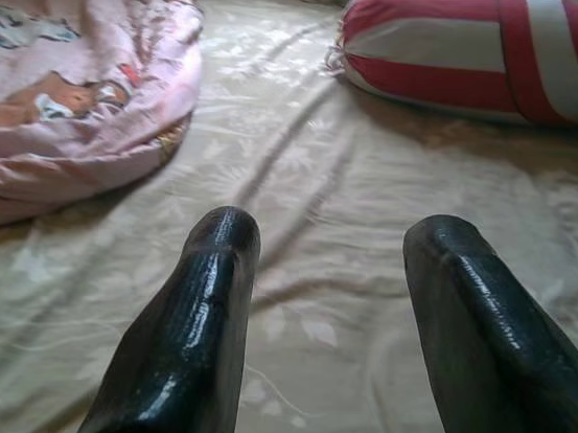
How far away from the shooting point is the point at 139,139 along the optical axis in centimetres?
52.0

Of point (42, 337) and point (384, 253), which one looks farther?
point (384, 253)

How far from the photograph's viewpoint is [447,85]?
0.700 meters

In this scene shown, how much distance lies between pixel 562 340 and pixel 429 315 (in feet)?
0.103

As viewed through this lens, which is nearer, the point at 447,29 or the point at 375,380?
the point at 375,380

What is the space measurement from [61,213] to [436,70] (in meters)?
0.592

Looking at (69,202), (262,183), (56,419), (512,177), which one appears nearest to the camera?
(56,419)

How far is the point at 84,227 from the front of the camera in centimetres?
46.0

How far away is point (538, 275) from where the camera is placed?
468 millimetres

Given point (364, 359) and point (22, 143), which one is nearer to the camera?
point (364, 359)

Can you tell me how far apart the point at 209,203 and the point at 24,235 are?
19.4 cm

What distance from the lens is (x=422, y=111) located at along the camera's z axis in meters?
0.767

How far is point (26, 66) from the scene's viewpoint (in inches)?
27.47

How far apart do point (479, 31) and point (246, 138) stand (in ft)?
1.342

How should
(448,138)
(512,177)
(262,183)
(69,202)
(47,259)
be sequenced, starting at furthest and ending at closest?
(448,138), (512,177), (262,183), (69,202), (47,259)

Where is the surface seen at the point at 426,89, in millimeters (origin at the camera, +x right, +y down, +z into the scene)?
(237, -218, 717)

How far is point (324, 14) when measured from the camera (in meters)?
1.171

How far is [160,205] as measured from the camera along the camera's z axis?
50.0cm

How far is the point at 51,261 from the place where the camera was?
41.9cm

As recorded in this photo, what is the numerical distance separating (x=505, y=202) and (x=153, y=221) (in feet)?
1.532

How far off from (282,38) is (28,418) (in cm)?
89.2

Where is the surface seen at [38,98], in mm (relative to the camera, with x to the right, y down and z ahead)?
(-360, -169, 610)

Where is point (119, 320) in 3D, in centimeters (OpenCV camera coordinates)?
(-15.1, 9.3, 38.1)
